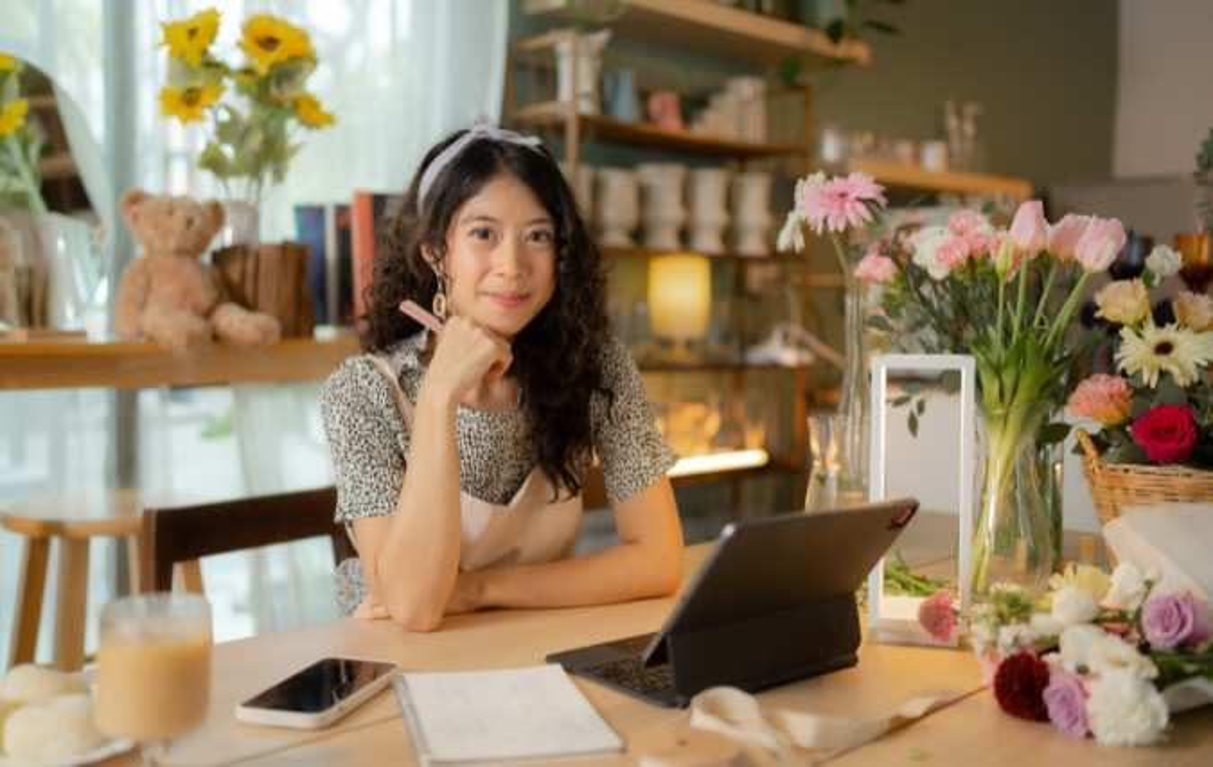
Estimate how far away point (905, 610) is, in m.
1.045
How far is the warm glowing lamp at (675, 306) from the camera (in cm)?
322.7
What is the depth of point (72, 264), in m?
1.924
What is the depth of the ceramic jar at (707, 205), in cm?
325.6
